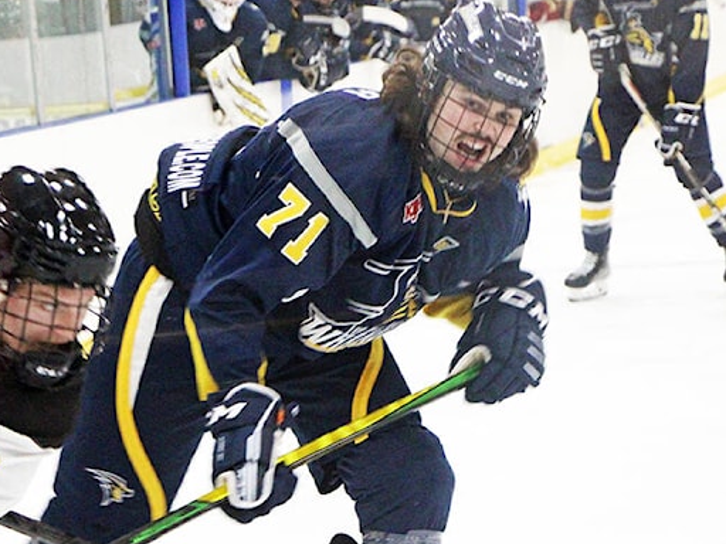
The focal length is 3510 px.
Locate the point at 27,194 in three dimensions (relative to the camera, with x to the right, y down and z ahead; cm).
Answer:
(-32, -7, 330)

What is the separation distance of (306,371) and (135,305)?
0.23 meters

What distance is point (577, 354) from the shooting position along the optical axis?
8396mm

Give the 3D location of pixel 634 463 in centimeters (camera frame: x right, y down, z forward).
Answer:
(51, 36, 658)

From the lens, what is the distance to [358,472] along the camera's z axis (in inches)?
161

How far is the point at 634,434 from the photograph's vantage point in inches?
274

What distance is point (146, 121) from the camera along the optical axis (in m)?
9.57

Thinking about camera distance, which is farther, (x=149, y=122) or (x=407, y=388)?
(x=149, y=122)

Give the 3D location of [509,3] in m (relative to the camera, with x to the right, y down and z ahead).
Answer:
(0.66, -1.20, 15.76)

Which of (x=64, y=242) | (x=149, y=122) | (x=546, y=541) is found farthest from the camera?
(x=149, y=122)

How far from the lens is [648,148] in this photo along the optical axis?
39.3 feet

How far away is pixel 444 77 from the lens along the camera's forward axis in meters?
3.80

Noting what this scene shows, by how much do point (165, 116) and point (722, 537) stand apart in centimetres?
446

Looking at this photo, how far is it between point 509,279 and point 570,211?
22.7 ft

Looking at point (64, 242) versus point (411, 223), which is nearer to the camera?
point (64, 242)

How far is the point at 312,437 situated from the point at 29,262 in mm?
1093

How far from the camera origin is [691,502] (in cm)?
613

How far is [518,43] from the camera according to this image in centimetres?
385

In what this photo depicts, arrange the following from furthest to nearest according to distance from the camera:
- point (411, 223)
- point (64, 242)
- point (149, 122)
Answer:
point (149, 122)
point (411, 223)
point (64, 242)

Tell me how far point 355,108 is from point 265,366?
477 millimetres

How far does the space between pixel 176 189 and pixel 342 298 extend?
284mm

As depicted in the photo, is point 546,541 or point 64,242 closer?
point 64,242

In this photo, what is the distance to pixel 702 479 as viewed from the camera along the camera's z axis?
252 inches
